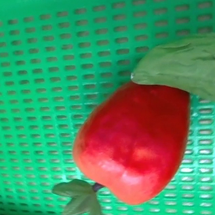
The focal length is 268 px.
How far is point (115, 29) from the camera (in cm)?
15.8
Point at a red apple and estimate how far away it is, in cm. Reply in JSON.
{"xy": [134, 142], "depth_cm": 12.7}
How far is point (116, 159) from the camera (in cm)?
12.8
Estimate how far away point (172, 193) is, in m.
0.183
